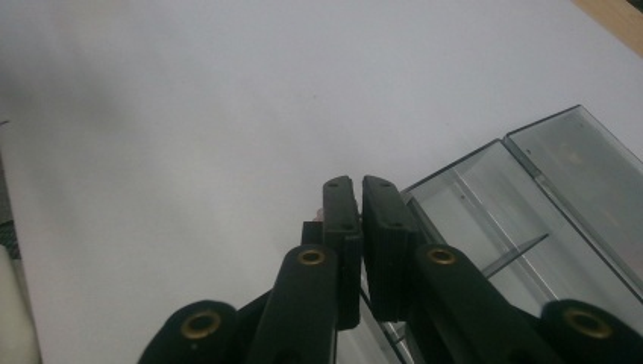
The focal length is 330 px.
<question>How far would I have to move to get from the box at 484,197 to the spot at pixel 313,263 in a straight line, in millimetres?</question>
<answer>Around 198 millimeters, point to point.</answer>
<question>The box at 484,197 — depth, in millimetres?</question>
<answer>Roughly 228 millimeters.</answer>
<question>Estimate the distance between the camera and the spot at pixel 102,301. Report lengths in millimetres.</question>
<answer>184 millimeters or so.</answer>
